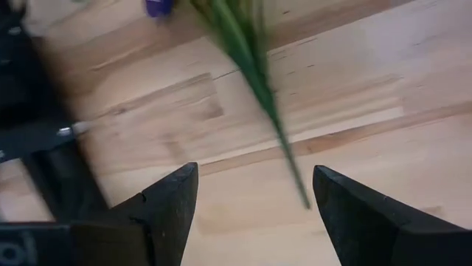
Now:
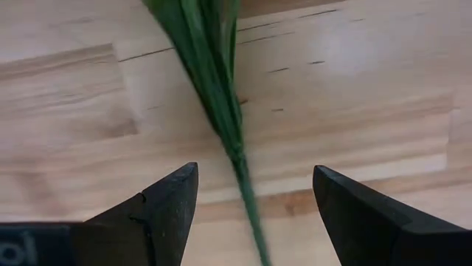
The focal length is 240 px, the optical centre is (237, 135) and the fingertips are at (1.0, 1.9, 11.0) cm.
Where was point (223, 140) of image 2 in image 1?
[268, 112]
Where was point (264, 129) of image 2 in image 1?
[288, 104]
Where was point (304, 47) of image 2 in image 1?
[302, 59]
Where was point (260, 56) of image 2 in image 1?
[281, 66]
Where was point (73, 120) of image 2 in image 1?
[192, 112]
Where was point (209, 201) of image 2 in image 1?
[265, 148]
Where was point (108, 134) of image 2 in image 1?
[208, 117]
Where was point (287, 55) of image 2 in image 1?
[294, 64]
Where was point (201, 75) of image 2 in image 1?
[254, 80]
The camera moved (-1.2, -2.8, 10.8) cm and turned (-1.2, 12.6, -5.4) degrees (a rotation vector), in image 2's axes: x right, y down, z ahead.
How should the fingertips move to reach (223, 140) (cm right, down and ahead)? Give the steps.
Same point in image 1: (268, 112)
Lens distortion: small
Without the rotation = (268, 112) rotated by (1.2, -12.6, 5.4) degrees = (217, 108)
Parallax in y = 108 - 140 = -32 px
Pixels from centre = 108 - 135 = -27 px
Depth = (focal length * move down - pixels from centre * move ahead) / parallax = (240 * (-2.8) - (-27) * 10.8) / (-32) = (-672 - (-291.6)) / (-32) = -380.4 / (-32) = 11.9 cm
Right of the camera = (x - centre x) * depth / focal length = (223 - 237) * 11.9 / 240 = -0.7 cm
Down from the camera = (y - centre y) * depth / focal length = (140 - 135) * 11.9 / 240 = 0.2 cm
Offset = (right, down, depth) - fingertips = (-0.7, 0.2, 11.9) - (1.0, 1.9, 11.0) = (-1.7, -1.7, 0.9) cm
If I closed now, would that point be between the fingertips? maybe
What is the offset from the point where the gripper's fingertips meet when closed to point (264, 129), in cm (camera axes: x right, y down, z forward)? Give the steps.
Same point in image 1: (288, 104)
Lens distortion: small, but the point shifts too little to triangulate reliably
Depth ≈ 11.8 cm
Right of the camera = (x - centre x) * depth / focal length = (264 - 237) * 11.8 / 240 = 1.3 cm
Down from the camera = (y - centre y) * depth / focal length = (129 - 135) * 11.8 / 240 = -0.3 cm
Offset = (right, down, depth) - fingertips = (1.3, -0.3, 11.8) - (1.0, 1.9, 11.0) = (0.3, -2.2, 0.8) cm
If I closed now, would that point be between the fingertips? no
